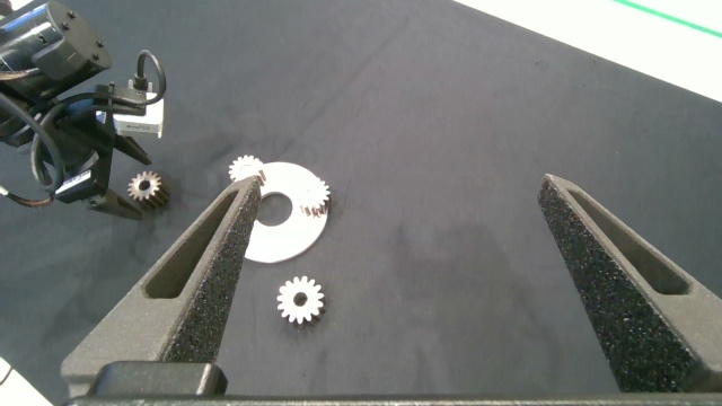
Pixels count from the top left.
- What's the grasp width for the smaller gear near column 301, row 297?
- 51 millimetres
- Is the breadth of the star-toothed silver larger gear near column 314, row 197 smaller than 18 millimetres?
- No
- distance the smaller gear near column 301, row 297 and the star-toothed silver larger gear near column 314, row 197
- 119 millimetres
